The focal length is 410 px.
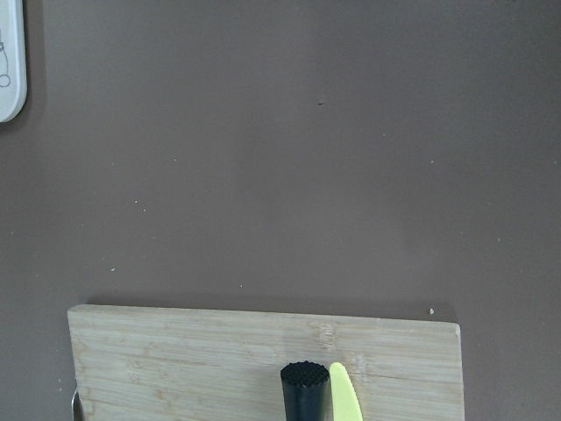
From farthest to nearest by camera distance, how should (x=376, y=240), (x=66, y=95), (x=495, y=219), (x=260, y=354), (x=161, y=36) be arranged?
(x=66, y=95), (x=161, y=36), (x=260, y=354), (x=376, y=240), (x=495, y=219)

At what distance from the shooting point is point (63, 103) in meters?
0.377

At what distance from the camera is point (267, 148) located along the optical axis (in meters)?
0.303

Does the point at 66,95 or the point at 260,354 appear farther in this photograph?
the point at 66,95

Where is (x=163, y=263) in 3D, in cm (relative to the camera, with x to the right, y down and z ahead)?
(-10.2, 4.7, 34.9)

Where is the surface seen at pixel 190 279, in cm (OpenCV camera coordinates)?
(-7.6, 5.9, 34.0)

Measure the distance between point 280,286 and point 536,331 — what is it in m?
0.168

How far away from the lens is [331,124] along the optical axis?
0.283m

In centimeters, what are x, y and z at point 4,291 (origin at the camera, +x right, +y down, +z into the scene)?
(-29.7, 8.8, 43.3)

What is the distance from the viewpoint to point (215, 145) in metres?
0.320

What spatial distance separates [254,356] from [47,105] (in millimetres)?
302

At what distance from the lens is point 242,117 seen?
309 millimetres

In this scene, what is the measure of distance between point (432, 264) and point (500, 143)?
0.086 meters

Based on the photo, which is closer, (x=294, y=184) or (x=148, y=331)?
(x=294, y=184)

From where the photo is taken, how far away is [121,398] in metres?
0.357

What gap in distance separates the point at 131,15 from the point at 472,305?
0.343m

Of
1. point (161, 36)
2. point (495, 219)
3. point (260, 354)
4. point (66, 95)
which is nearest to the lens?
point (495, 219)

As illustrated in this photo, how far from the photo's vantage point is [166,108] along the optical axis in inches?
13.15

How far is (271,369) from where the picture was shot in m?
0.298

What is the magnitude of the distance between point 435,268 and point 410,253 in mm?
18

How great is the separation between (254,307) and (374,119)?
167 mm

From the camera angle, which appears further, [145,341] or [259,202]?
[145,341]

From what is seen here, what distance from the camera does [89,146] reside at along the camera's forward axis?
0.369m
